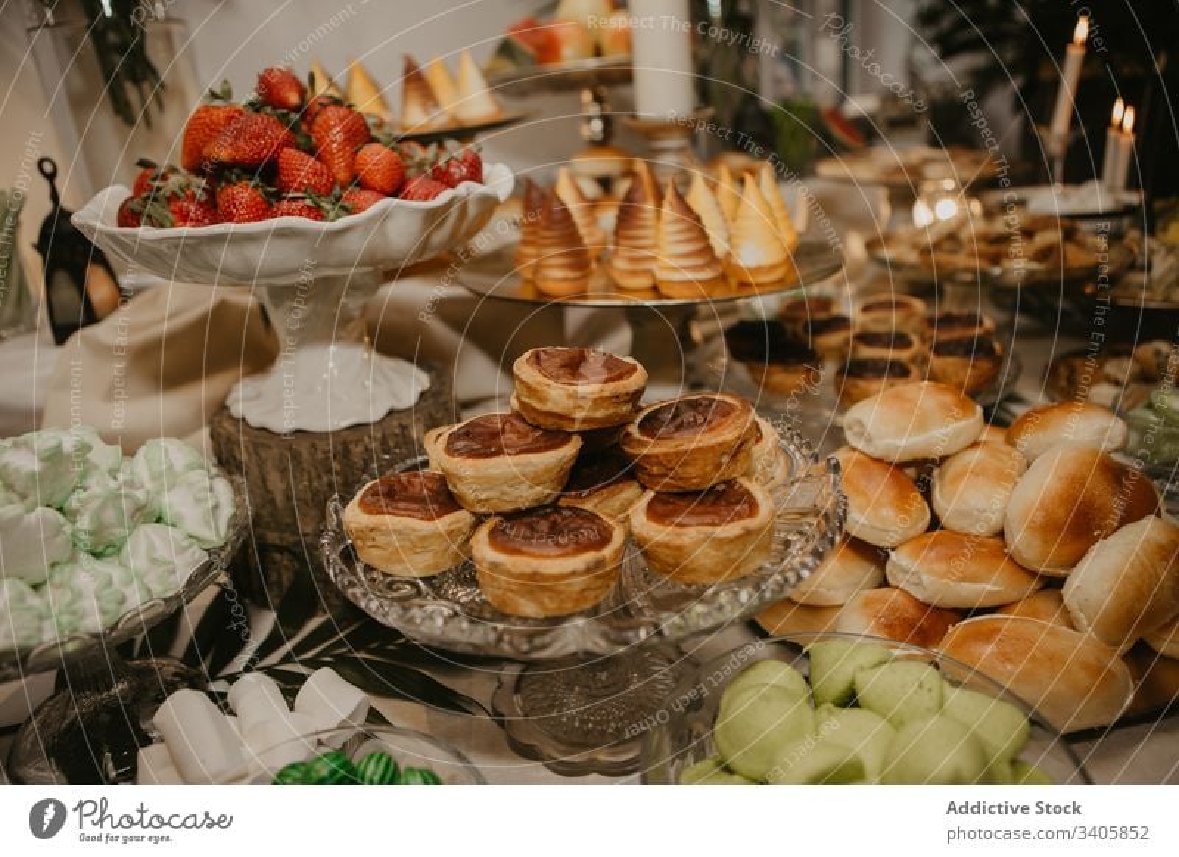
1. From this photo, how wide is the chocolate tart at pixel (547, 560)?
About 7.1 centimeters
2. Need to know how long the glass bowl at pixel (716, 673) is before moving on.
About 20.4 centimeters
3. What's the straight distance from the glass cake stand at pixel (604, 642) over to the chocolate tart at pixel (547, 560)?
About 4.7 centimeters
4. How long does the bread roll at pixel (1045, 667) measure from end to end?
About 9.7 centimeters
5. In the real world, how wide is the wooden pedestal stand at pixel (310, 485)?
About 17.6 centimeters
6. teleop here, will the glass cake stand at pixel (604, 642) fit between the pads at 36 centimeters open? Reply YES or NO.
YES
7. Roughly how long would you say the bowl of strawberries at pixel (292, 195) is?
About 24.8 centimeters
